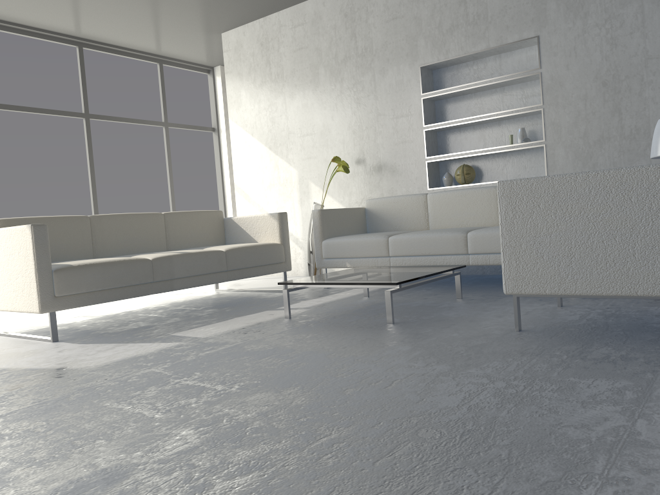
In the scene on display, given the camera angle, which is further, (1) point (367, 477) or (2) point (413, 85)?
(2) point (413, 85)

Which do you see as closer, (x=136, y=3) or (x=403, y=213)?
(x=403, y=213)

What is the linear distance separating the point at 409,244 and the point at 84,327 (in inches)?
80.6

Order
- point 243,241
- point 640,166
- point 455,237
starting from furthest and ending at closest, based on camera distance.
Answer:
1. point 243,241
2. point 455,237
3. point 640,166

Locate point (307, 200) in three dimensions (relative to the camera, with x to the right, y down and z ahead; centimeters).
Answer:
(-21, -44, 534)

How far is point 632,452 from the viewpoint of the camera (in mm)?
1097

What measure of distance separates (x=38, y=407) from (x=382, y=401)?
1.04 meters

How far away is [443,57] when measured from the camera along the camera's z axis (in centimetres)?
442

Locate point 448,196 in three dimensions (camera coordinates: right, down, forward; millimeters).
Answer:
(879, -374, 4225)

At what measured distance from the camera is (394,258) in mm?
3868

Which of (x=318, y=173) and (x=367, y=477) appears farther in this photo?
(x=318, y=173)

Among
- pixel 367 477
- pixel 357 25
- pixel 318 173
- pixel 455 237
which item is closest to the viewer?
pixel 367 477

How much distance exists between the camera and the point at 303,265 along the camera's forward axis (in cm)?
544

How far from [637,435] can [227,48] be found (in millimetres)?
5480

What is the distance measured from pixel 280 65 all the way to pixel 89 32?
1.89 m

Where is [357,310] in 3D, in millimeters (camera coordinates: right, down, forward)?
(148, 342, 3083)

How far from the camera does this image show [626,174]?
6.28ft

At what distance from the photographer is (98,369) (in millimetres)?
2161

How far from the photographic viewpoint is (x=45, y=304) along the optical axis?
9.19 feet

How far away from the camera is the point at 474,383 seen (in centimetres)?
162

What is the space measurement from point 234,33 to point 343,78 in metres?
1.47

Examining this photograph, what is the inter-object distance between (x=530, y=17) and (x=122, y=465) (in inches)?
155

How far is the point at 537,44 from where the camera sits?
4.18 metres
